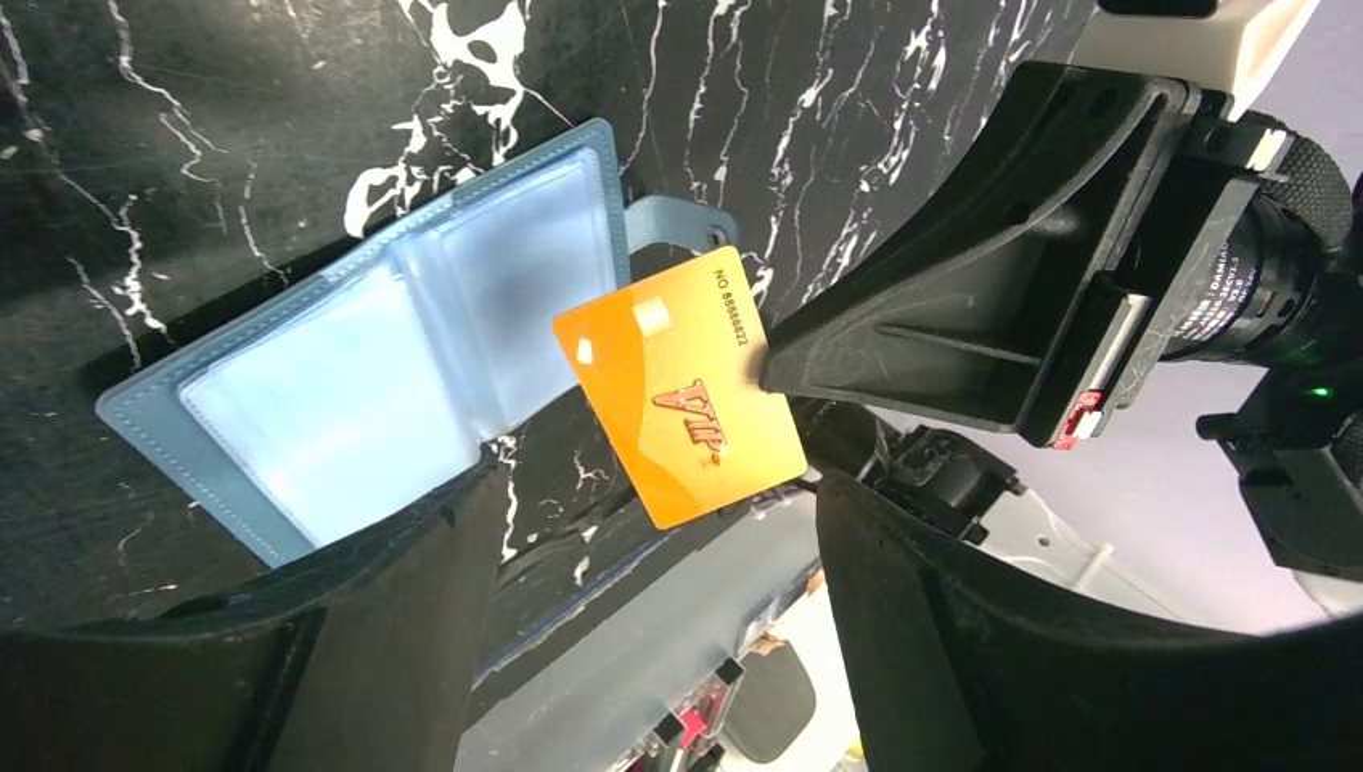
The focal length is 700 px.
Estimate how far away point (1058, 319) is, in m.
0.192
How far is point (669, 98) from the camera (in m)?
0.242
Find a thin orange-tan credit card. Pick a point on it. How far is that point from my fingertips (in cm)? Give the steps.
Where the fingertips would meet: at (657, 476), depth: about 14.9 cm
Thin orange-tan credit card: at (664, 341), depth: about 19.4 cm
Forward = object depth - fingertip depth = 19.4 - 14.9 = 4.5 cm
Right of the fingertips: about 0.1 cm
Down from the fingertips: about -3.2 cm
Straight-line distance = sqrt(forward^2 + right^2 + down^2) = sqrt(4.5^2 + 0.1^2 + (-3.2)^2) = 5.5 cm
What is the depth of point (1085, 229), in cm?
18.4
